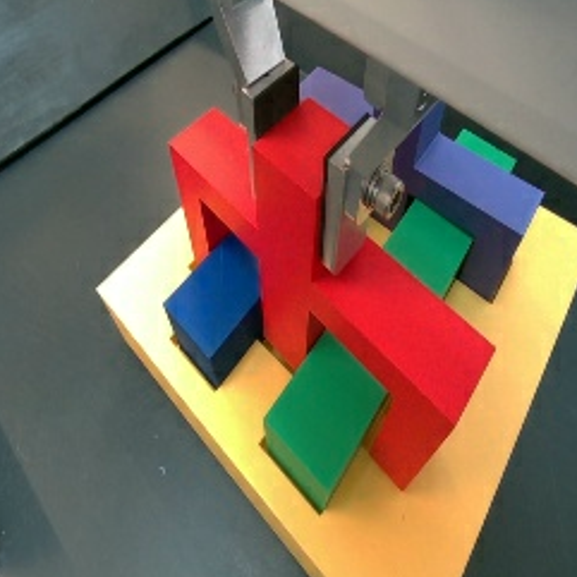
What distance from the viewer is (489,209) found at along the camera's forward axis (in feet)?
0.651

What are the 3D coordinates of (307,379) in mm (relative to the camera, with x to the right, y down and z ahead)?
(9, 32, 176)

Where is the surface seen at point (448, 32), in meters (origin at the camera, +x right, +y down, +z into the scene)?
(0.028, -0.033, 0.065)

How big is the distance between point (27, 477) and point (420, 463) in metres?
0.245

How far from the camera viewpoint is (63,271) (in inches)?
12.39

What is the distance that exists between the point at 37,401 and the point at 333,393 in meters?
0.222

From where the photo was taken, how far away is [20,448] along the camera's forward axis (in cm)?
24.8

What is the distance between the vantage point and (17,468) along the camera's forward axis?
242 mm

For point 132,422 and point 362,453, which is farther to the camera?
point 132,422

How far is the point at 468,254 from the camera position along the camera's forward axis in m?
0.219

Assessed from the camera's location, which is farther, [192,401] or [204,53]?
[204,53]

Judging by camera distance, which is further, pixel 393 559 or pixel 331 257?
pixel 393 559

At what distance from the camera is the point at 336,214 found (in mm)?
119

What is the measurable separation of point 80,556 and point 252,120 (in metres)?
0.217

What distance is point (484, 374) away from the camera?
0.670 feet

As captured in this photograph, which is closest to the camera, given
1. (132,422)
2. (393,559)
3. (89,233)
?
(393,559)

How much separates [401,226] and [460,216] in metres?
0.033

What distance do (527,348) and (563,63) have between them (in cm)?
18.8

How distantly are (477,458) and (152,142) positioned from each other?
1.175ft

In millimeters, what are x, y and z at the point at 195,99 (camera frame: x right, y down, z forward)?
(-105, -159, 417)

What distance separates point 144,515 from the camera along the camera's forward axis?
22.7cm

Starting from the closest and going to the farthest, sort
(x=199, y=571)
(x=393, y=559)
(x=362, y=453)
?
(x=393, y=559), (x=362, y=453), (x=199, y=571)

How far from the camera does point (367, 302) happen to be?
0.464ft
